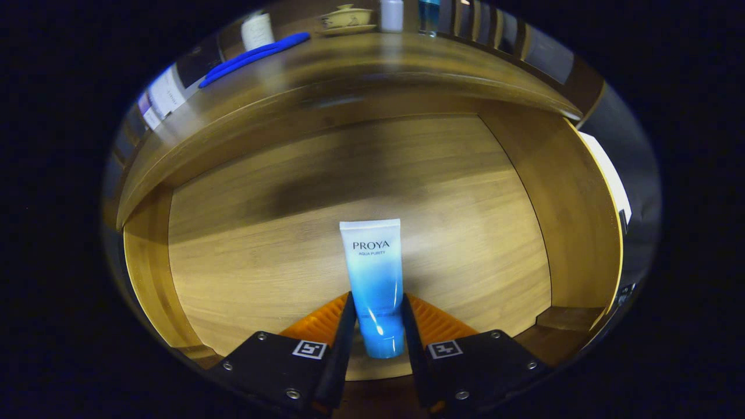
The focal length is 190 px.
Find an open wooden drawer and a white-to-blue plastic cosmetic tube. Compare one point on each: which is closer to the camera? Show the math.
Open wooden drawer: pixel (244, 244), depth ≈ 15.5 cm
White-to-blue plastic cosmetic tube: pixel (375, 279), depth ≈ 12.0 cm
Depths: 12.0 < 15.5
Closer: white-to-blue plastic cosmetic tube
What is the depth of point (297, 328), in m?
0.084
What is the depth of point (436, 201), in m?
0.171
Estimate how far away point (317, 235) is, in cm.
16.2
